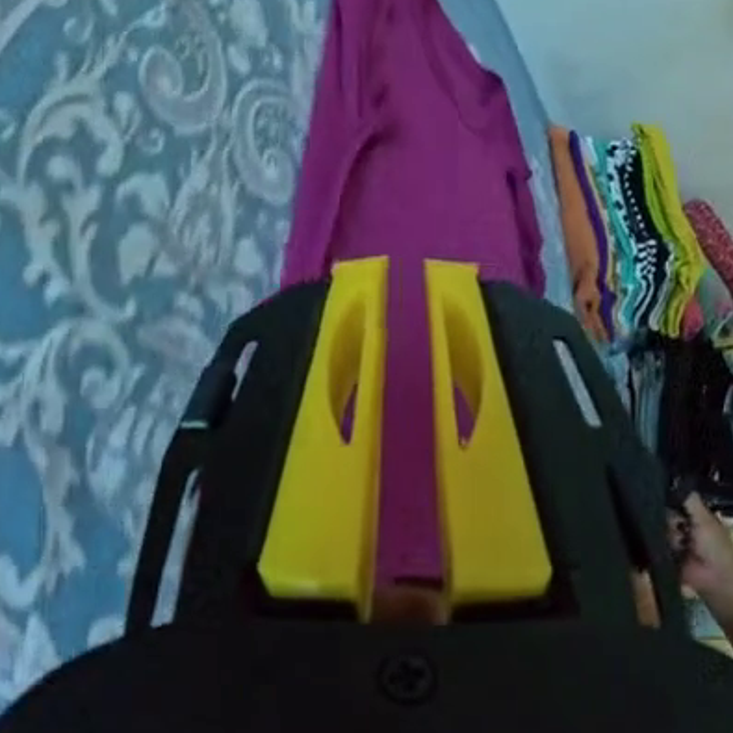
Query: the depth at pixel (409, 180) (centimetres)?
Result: It's about 50.4 centimetres away.
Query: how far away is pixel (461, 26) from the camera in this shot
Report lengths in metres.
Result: Its depth is about 0.736 metres.
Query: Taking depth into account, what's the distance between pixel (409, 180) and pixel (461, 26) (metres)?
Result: Approximately 0.455 metres.
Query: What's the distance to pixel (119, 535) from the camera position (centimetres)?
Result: Somewhere near 21.4 centimetres.
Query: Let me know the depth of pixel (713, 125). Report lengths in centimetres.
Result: 128.6 centimetres.
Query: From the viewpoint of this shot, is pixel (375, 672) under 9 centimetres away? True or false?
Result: true
